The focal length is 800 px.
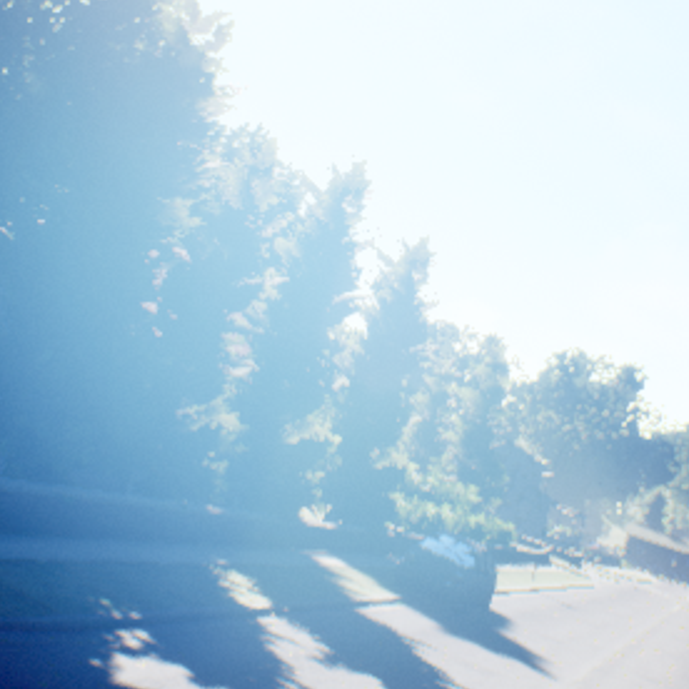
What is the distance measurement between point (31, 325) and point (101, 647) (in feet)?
23.7

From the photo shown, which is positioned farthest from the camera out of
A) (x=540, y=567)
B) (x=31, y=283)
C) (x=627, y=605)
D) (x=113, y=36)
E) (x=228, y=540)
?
(x=540, y=567)

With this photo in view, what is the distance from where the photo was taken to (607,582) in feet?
196

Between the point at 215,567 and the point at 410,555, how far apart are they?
23.8 feet

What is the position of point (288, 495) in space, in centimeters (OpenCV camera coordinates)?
(-149, 383, 2313)

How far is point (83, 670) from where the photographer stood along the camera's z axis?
941cm

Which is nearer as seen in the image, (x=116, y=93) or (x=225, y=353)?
(x=116, y=93)

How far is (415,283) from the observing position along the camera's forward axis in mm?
29950

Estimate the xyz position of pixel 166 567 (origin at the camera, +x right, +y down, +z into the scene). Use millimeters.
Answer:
(-3090, 3689, 15189)

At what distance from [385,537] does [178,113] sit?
58.9 feet

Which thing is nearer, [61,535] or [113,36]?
[61,535]

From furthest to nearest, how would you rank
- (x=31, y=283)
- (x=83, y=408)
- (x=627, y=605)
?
(x=627, y=605) → (x=83, y=408) → (x=31, y=283)

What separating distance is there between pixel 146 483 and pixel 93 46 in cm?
992

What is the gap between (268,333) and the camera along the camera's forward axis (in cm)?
2306

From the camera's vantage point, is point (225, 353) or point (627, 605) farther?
point (627, 605)

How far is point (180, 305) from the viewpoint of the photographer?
18.7 metres

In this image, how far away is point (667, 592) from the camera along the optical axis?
76870 millimetres

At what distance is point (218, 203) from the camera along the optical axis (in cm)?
1899

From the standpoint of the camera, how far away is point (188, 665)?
425 inches

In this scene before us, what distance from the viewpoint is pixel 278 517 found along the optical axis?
2198cm

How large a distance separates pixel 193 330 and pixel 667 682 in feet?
50.8

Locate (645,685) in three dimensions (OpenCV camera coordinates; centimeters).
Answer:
(730, 789, 2110)

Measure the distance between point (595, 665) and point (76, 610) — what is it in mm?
14898
